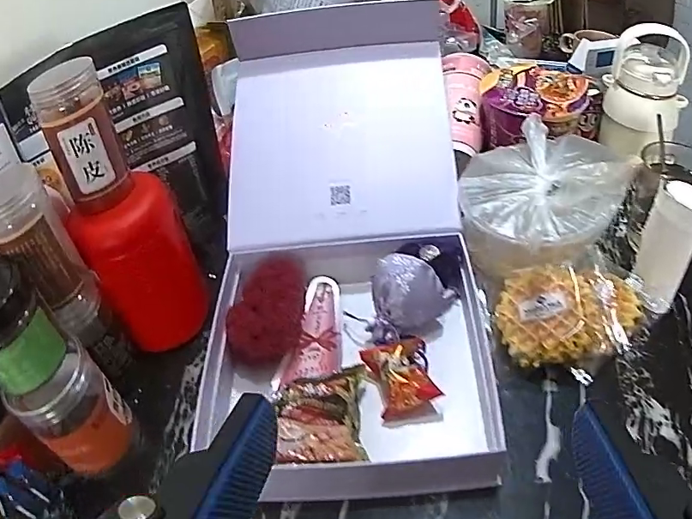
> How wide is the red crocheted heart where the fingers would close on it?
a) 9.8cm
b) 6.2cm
b)
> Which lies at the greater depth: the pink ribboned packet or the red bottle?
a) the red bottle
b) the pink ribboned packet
b)
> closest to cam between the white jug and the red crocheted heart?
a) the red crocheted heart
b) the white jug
a)
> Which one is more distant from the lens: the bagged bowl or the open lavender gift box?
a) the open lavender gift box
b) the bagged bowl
b)
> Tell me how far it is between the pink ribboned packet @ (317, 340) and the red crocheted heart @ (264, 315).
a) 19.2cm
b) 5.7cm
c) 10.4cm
b)
